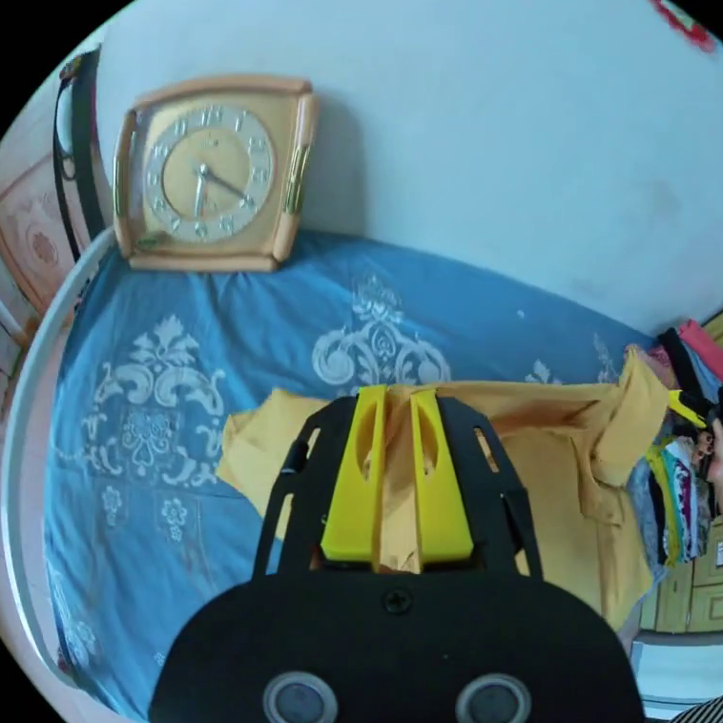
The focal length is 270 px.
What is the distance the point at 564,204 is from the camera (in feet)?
1.34

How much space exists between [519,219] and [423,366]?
0.39 metres

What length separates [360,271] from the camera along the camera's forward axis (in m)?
0.47

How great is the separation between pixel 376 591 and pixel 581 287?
0.85m

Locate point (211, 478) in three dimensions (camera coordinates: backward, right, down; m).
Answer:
(-0.267, -0.178, 0.126)

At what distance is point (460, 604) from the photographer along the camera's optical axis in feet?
0.12

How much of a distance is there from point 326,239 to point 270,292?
6.61 inches

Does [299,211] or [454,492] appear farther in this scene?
[299,211]

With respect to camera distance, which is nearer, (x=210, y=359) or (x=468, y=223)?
(x=210, y=359)

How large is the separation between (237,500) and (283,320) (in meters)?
0.25

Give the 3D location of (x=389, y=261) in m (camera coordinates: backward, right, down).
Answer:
(-0.502, 0.050, -0.193)

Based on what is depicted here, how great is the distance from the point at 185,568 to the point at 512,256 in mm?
790

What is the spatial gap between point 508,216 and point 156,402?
0.68 metres

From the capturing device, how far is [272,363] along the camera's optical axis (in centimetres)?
35.4

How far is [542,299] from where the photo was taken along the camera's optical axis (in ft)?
1.88

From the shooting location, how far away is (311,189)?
17.26 inches

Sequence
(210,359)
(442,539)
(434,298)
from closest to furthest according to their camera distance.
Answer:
(442,539) → (210,359) → (434,298)

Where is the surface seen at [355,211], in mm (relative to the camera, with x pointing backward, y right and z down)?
(-479, -18, -287)

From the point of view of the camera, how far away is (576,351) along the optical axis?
514 millimetres

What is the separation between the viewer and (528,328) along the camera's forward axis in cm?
50.0

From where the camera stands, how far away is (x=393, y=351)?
402 millimetres

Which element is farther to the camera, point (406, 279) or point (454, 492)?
point (406, 279)

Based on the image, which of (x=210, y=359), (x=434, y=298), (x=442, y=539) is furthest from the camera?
(x=434, y=298)
